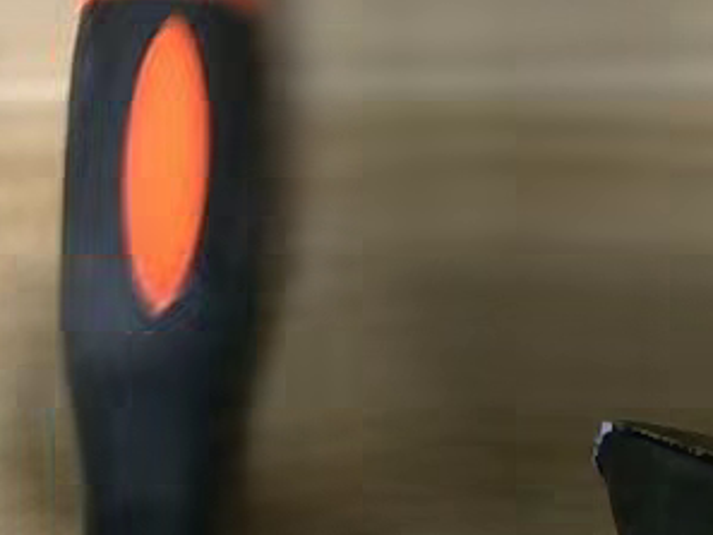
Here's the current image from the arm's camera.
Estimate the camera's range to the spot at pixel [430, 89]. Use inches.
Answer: Approximately 5.7 inches.
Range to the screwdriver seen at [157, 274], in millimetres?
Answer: I'd estimate 113 millimetres.
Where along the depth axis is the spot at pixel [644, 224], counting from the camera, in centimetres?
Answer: Approximately 14.0 centimetres.
